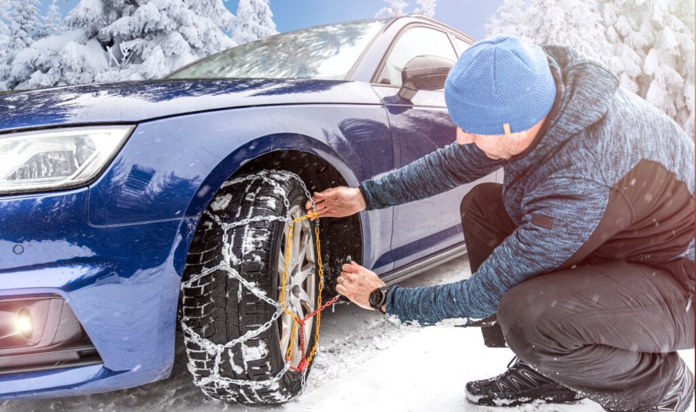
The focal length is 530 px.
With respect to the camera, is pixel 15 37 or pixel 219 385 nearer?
pixel 219 385

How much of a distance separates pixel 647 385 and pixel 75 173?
5.14 ft

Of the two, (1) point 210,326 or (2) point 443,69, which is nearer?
(1) point 210,326

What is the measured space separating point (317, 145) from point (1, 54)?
1890 centimetres

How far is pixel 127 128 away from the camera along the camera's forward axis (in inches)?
52.2

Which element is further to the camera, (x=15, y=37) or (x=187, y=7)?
(x=15, y=37)

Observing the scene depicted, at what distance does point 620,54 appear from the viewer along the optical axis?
1612 cm

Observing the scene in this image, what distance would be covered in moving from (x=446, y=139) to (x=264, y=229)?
1.21 meters

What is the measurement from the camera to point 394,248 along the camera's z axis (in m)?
2.20

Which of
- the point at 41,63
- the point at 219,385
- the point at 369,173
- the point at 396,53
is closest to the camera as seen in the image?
the point at 219,385

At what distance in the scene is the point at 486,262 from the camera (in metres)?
1.47

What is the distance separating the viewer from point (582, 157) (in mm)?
1242

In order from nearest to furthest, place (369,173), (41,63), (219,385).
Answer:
(219,385) → (369,173) → (41,63)

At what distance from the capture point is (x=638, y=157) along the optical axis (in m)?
1.26

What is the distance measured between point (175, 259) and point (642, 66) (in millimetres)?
17910

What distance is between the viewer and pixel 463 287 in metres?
1.46

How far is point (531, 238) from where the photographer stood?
1.33m

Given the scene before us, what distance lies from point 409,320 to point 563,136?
2.13 feet

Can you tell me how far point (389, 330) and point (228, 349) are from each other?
40.1 inches

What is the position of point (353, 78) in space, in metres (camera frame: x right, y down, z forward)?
(0.02, -0.51, 2.11)

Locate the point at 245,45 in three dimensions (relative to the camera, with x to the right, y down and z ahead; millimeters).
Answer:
(-542, -848, 2816)

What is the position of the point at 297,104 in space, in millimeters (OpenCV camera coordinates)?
(-161, -323, 1693)

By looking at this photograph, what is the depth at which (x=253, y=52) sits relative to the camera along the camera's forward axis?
2.62 meters
